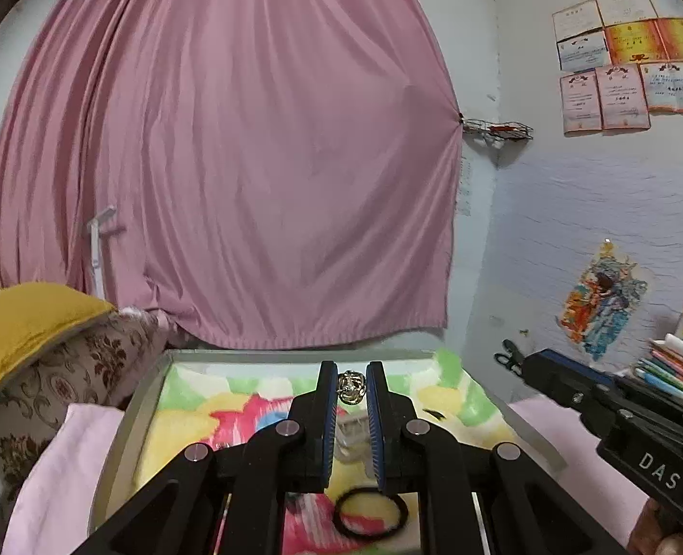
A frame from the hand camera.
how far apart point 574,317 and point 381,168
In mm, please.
899
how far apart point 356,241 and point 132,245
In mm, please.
932
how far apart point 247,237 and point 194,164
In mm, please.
372
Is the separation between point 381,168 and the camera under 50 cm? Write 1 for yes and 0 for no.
0
